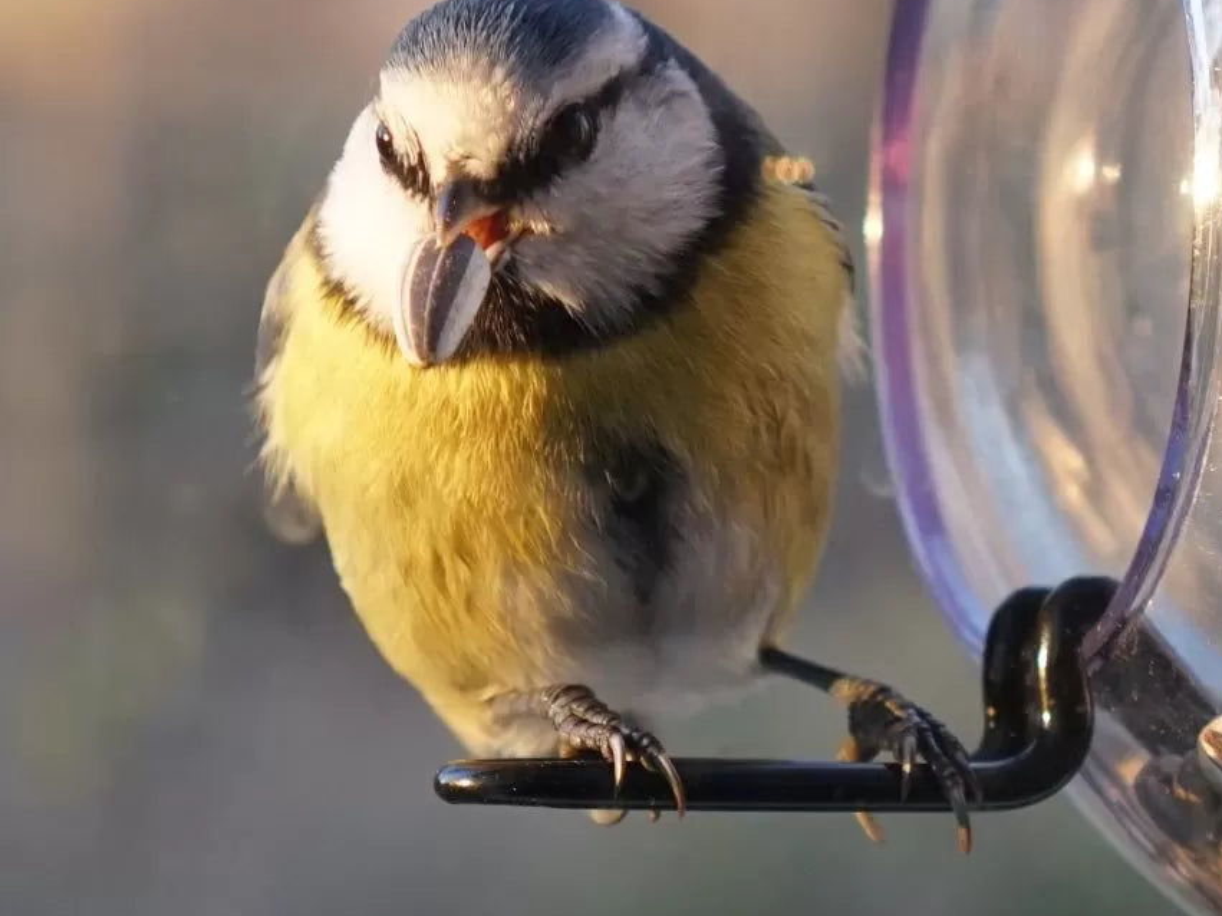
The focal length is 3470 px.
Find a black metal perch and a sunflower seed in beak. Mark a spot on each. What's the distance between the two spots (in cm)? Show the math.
Black metal perch: pixel (1000, 758), depth: about 30.4 cm
Sunflower seed in beak: pixel (440, 299), depth: about 29.6 cm
Gap across the image: about 6.3 cm
Depth gap = 30.4 - 29.6 = 0.8 cm
Total distance = sqrt(gap across the image^2 + depth gap^2) = sqrt(6.3^2 + 0.8^2) = 6.4 cm
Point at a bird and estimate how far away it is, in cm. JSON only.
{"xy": [570, 389], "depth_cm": 31.4}
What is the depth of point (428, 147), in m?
0.304
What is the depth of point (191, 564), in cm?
42.4
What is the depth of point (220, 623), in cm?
42.8
